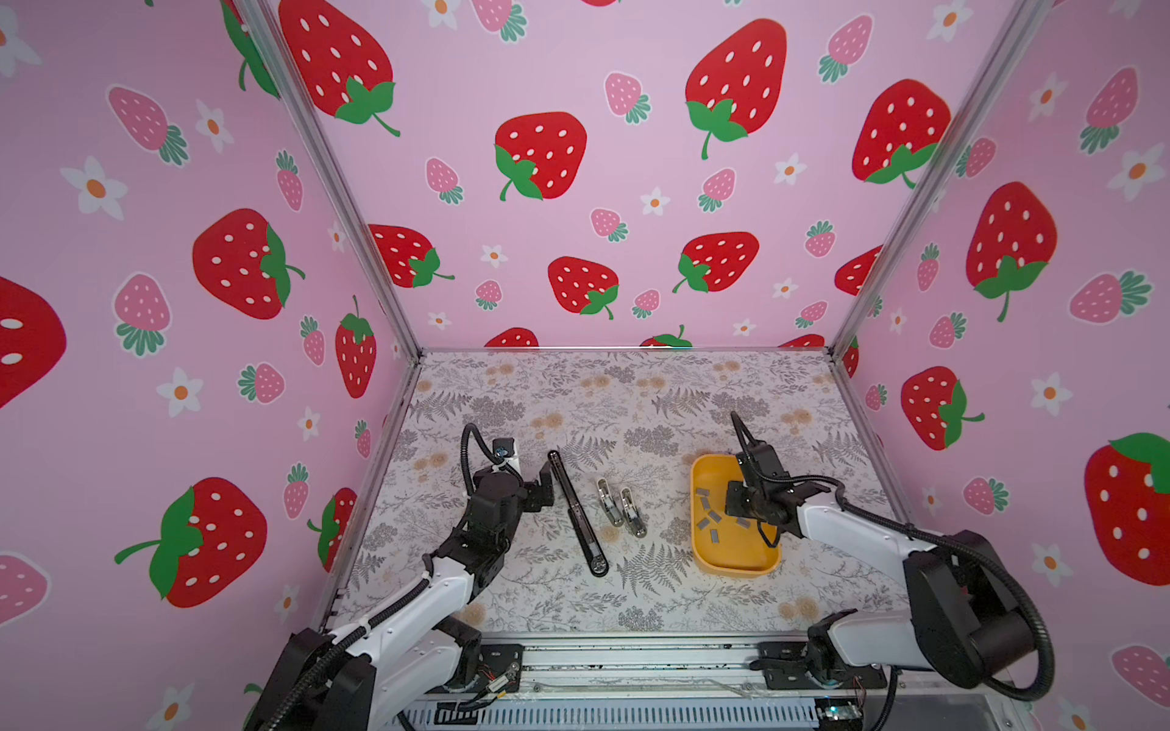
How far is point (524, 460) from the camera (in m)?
1.017
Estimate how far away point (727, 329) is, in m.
1.226
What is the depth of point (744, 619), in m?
0.808
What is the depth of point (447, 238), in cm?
101.7
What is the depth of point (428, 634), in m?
0.628
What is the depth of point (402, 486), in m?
0.980
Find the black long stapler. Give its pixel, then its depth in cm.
(598, 566), 85.1 cm
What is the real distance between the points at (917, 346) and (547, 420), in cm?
82.0
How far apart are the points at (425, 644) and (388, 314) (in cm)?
81.5
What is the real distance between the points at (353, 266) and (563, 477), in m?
0.669
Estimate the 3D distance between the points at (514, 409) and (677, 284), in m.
0.517
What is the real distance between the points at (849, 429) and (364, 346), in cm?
117.4
